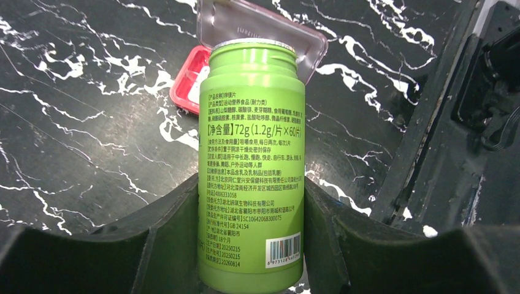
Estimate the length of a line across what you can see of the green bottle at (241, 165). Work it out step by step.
Actual size ≈ 4.4 cm
Opposite edges: (198, 165), (303, 166)
Size in the image = √((303 − 198)² + (166 − 165)²) = 105 px
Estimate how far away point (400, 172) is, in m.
0.274
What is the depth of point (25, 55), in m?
0.250
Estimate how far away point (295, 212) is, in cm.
10.8
